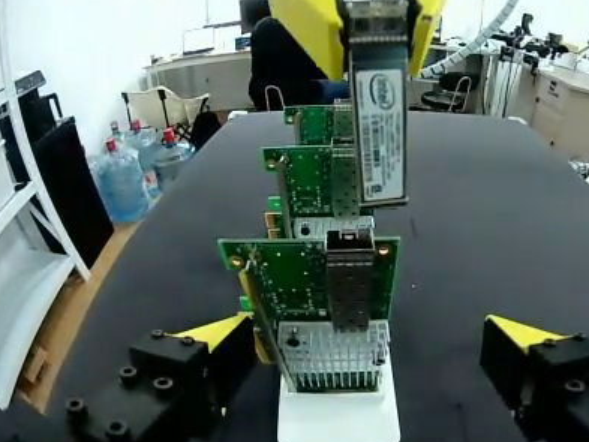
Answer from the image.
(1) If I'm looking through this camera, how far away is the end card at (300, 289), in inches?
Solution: About 4.9 inches.
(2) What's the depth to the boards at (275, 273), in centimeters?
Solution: About 12.2 centimeters.
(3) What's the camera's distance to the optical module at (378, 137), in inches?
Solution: About 2.9 inches.
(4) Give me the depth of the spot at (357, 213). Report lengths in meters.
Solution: About 0.187 meters.
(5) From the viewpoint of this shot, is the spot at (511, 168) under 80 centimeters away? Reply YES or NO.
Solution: YES.
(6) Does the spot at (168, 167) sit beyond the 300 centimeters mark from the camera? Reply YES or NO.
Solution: NO.
